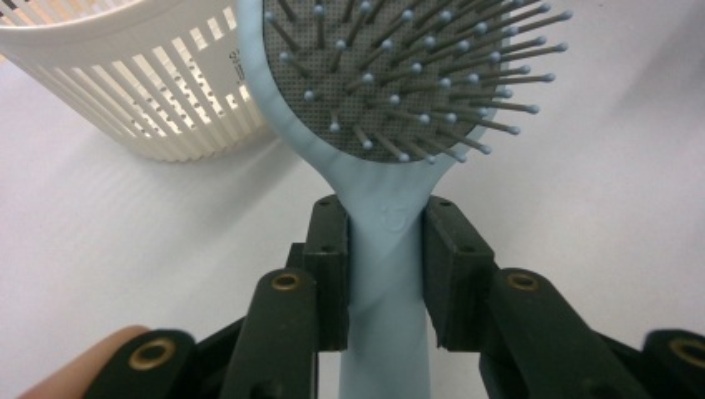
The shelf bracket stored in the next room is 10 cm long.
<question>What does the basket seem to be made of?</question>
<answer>It seems to be made of plastic.</answer>
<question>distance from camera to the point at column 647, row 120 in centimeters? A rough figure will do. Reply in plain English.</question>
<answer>I'd estimate 22 centimetres.</answer>
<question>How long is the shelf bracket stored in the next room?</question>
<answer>10 cm</answer>
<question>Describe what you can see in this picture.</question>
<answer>Black gripper jaws hold a light blue hairbrush by its handle above a white surface, with a white slatted basket at the upper left.</answer>
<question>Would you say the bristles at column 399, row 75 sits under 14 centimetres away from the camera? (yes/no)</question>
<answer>yes</answer>
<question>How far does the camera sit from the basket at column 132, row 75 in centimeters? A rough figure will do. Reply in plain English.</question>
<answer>It's 15 centimetres away.</answer>
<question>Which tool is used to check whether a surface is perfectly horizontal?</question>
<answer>A spirit level</answer>
